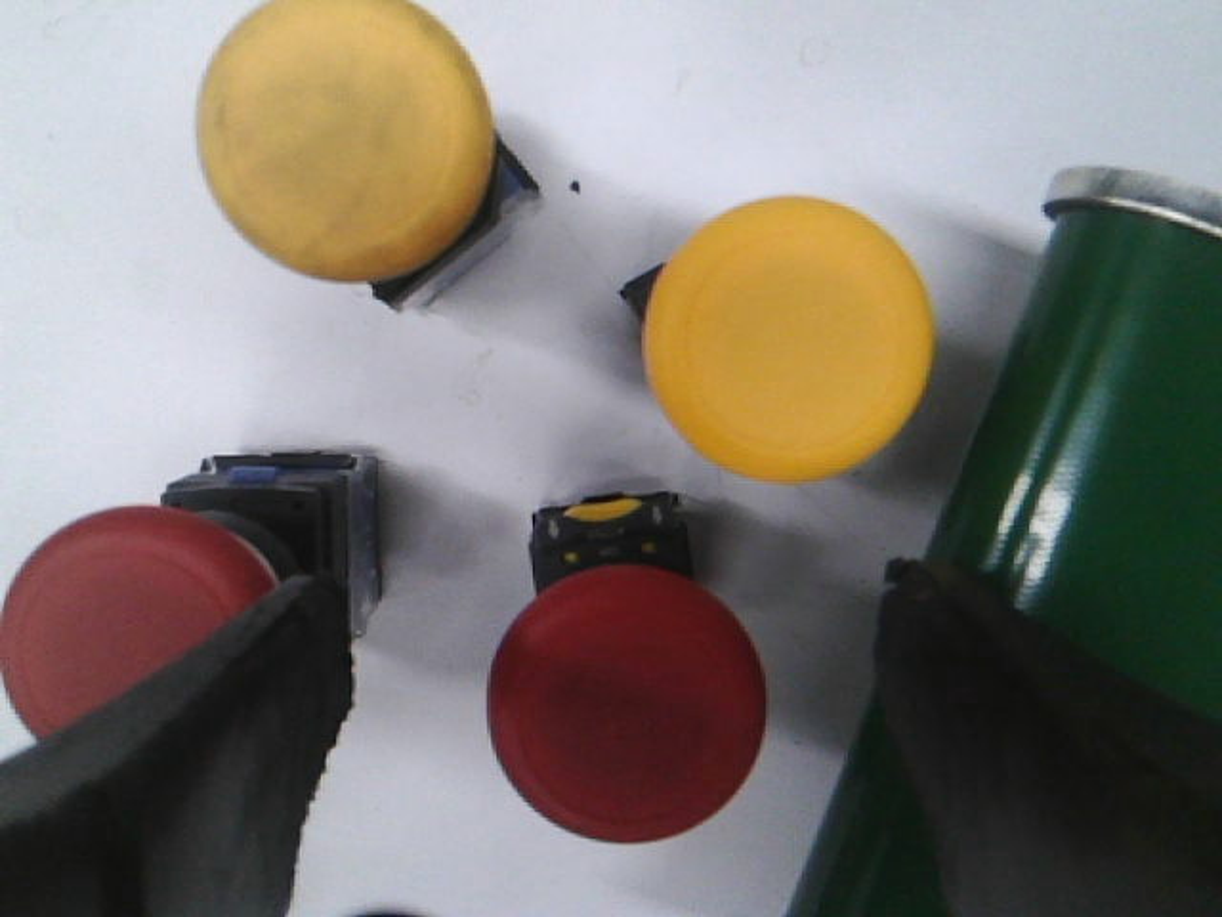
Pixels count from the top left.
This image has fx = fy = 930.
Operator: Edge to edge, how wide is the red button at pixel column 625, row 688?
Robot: 1.5 inches.
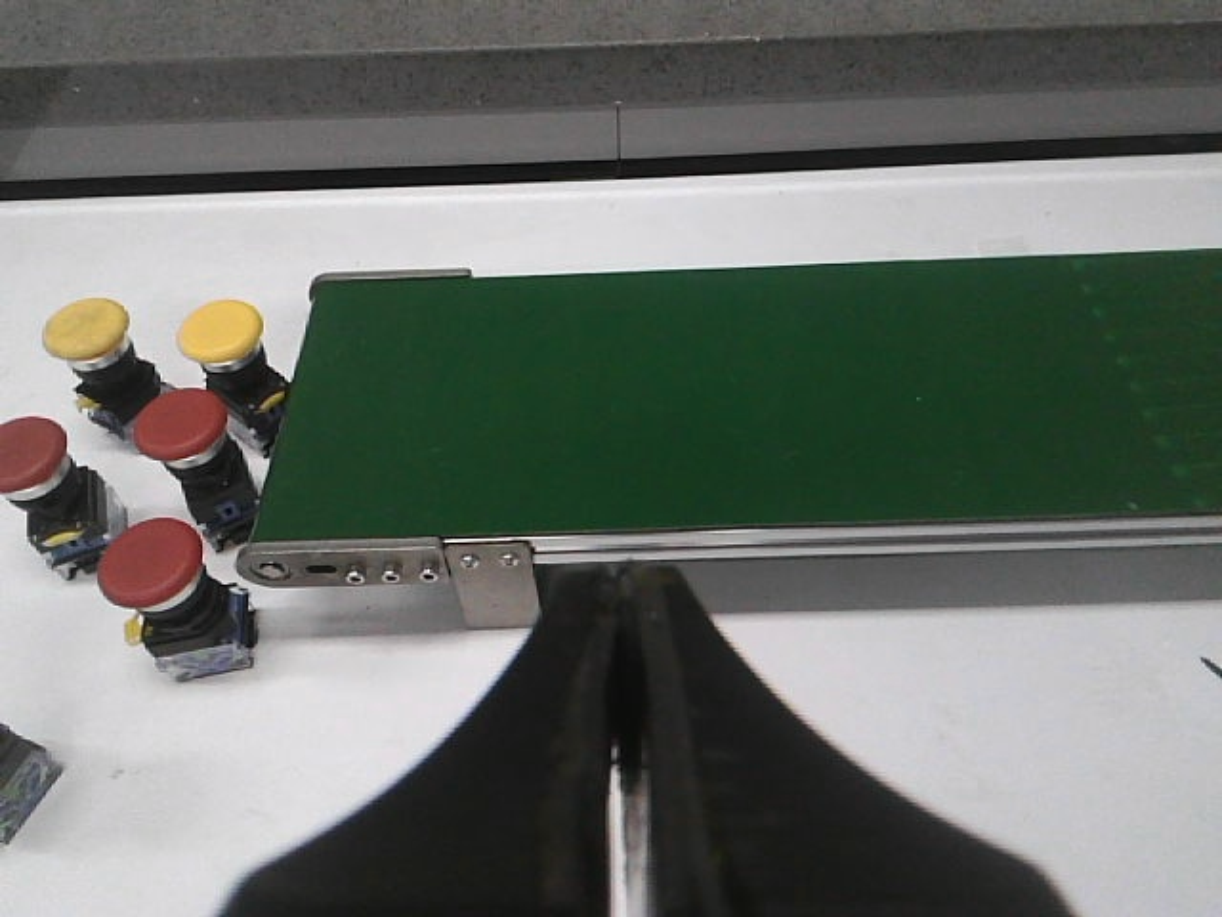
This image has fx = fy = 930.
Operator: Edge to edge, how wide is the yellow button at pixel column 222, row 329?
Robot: 1.4 inches.
